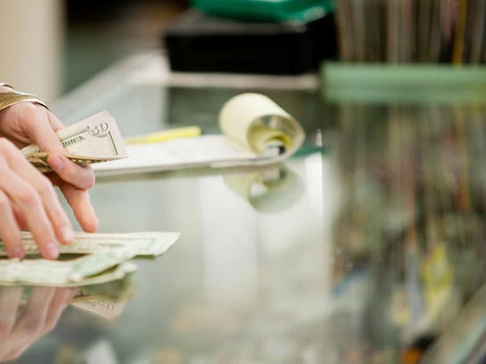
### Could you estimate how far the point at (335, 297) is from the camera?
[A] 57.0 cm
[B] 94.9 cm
B

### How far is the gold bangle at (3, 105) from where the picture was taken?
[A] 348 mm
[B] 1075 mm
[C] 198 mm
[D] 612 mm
B

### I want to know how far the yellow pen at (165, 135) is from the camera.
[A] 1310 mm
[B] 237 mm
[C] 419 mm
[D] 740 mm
A

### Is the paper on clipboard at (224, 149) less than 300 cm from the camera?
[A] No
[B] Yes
B

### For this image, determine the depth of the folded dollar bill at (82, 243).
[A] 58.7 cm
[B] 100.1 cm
B

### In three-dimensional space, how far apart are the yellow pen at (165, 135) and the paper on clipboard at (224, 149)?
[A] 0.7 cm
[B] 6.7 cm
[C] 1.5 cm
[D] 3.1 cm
B

